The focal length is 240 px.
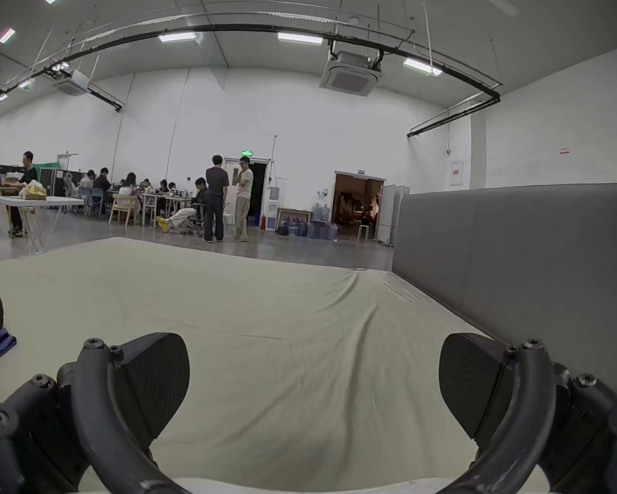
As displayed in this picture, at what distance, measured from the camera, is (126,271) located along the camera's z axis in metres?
0.85

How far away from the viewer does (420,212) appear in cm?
117.2

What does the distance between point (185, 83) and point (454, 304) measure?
913.2 cm

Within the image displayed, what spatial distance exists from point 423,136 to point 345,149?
115.83 inches

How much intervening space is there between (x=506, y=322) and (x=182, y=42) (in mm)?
8476

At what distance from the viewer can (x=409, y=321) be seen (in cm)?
76.9

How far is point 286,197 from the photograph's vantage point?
278.41 inches

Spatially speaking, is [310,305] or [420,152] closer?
[310,305]

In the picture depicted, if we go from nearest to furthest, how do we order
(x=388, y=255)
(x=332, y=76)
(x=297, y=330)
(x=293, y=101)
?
(x=297, y=330), (x=332, y=76), (x=388, y=255), (x=293, y=101)

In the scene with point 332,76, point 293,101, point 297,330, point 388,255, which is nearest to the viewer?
point 297,330

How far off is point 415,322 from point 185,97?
344.08 inches

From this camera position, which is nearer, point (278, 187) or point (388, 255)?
point (388, 255)

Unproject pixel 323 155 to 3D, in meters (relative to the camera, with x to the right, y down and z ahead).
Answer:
(0.468, -2.804, 6.950)

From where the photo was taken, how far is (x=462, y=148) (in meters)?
6.36

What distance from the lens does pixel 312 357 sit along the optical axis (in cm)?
54.0

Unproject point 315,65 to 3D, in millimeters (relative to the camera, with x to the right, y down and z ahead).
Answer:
(204, -5581, 5902)

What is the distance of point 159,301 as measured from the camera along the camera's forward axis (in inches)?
26.61

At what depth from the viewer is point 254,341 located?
1.893ft

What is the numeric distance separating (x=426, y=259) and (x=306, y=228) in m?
5.62

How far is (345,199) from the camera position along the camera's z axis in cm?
783.5

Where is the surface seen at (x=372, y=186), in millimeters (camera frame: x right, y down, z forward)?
(2174, -2039, 7697)

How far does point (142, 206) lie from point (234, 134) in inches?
140.85
